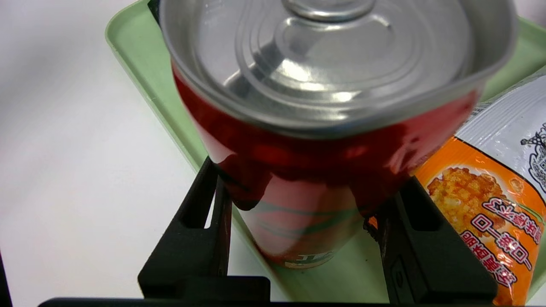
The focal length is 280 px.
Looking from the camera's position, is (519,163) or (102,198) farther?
(102,198)

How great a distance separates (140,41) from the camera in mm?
270

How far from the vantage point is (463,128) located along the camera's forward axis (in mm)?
139

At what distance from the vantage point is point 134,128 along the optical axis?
8.84 inches

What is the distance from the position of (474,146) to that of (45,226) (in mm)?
268

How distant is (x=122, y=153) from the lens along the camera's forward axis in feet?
0.706

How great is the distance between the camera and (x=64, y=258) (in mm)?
181

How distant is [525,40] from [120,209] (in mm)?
336

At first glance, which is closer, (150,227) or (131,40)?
(150,227)

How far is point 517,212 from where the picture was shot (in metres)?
0.116

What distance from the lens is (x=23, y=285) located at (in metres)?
0.175

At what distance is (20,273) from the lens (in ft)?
0.587

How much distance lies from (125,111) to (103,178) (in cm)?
6.1

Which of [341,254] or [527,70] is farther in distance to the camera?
[527,70]

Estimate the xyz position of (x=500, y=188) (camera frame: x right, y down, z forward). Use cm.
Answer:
(9.9, 1.4, 12.1)

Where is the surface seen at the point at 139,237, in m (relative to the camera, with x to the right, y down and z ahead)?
(-0.090, 0.053, 0.183)

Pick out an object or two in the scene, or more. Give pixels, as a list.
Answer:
- can (307, 170)

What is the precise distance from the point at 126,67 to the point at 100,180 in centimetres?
10.7
